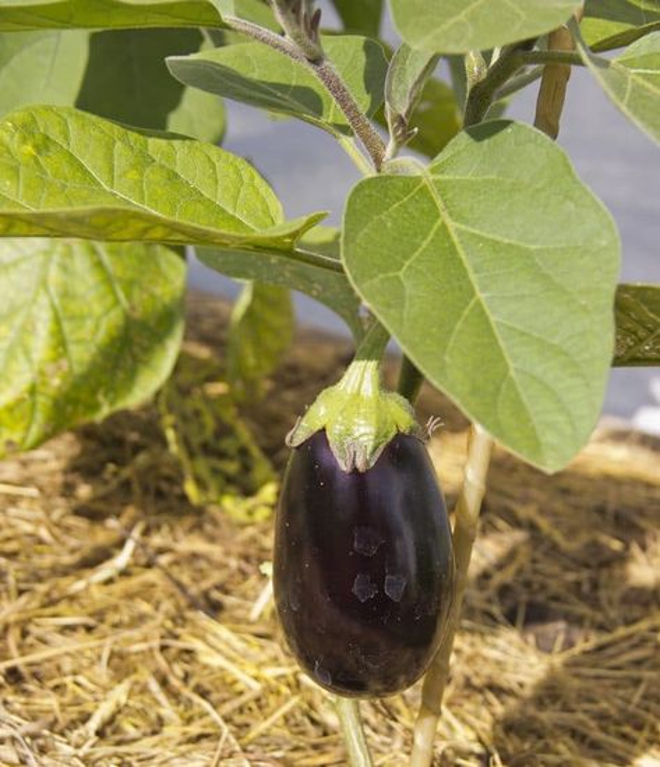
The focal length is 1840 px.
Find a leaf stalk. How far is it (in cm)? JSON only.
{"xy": [321, 76], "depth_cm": 83.3}
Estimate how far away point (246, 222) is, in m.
0.883
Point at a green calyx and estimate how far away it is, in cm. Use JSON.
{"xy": [356, 417], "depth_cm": 86.5}
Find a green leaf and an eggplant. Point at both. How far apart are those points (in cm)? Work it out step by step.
Green leaf: at (496, 283), depth ~ 77.1 cm
Eggplant: at (363, 565), depth ~ 86.4 cm
Gap across the image ~ 13.8 cm
Depth gap = 86.4 - 77.1 = 9.3 cm
Straight-line distance = sqrt(gap across the image**2 + depth gap**2) = sqrt(13.8**2 + 9.3**2) = 16.6 cm
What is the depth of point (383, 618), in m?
0.875
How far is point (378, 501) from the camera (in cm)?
86.0
